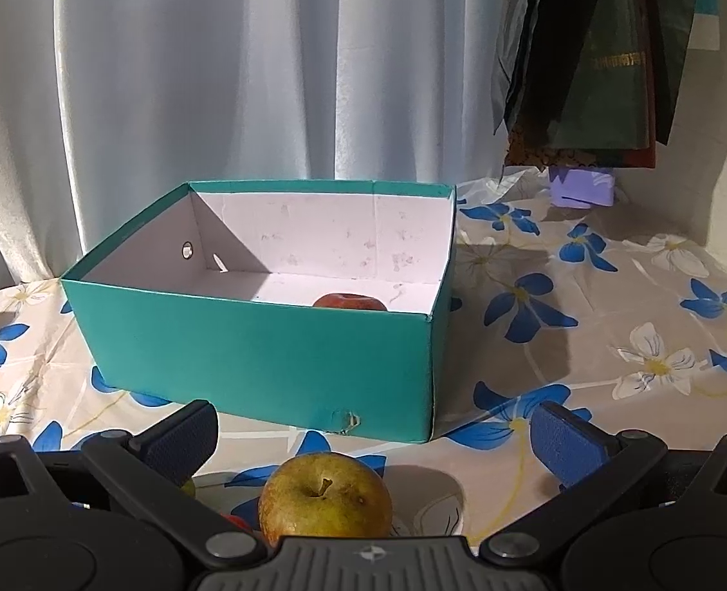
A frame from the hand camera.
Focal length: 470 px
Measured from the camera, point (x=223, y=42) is 0.491 metres away.
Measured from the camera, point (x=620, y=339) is 0.389 metres away.
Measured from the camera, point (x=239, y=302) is 0.279 metres away.
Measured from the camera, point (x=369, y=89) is 0.561 metres away.
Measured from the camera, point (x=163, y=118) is 0.509 metres away.
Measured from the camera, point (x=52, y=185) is 0.489 metres away.
